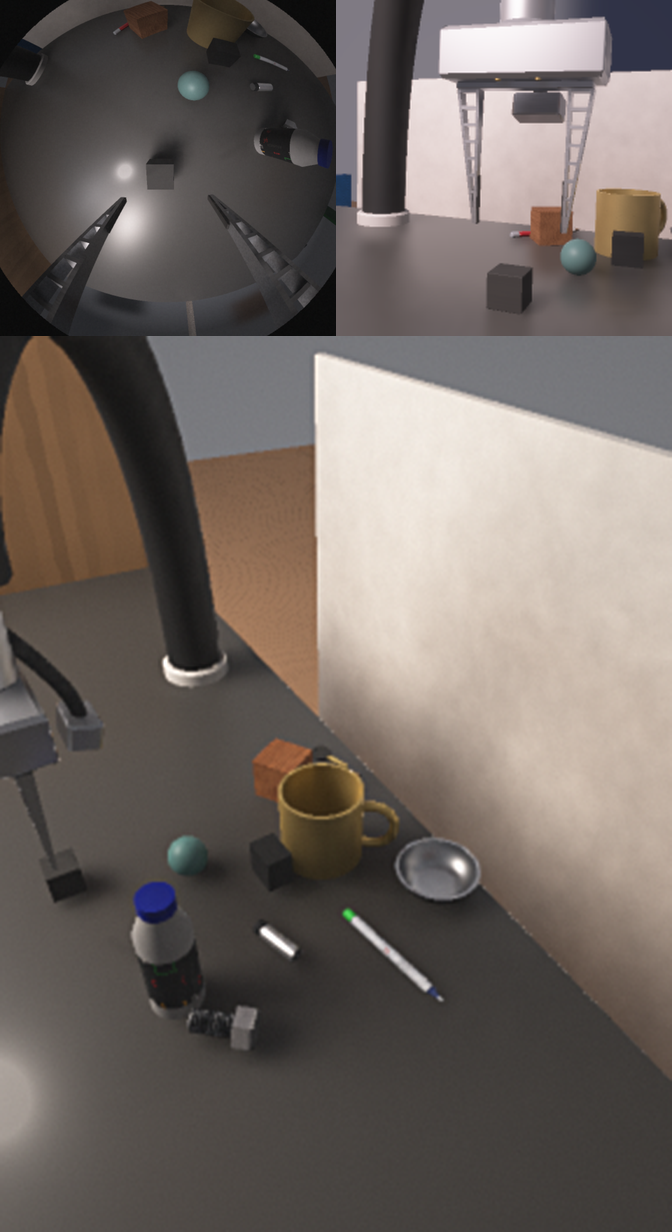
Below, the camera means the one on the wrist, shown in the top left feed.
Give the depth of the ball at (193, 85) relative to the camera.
109 millimetres
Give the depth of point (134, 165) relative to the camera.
171 millimetres
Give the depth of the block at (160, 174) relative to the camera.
141 millimetres
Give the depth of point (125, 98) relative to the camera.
145 millimetres
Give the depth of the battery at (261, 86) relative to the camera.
124 millimetres
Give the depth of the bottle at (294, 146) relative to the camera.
82 millimetres
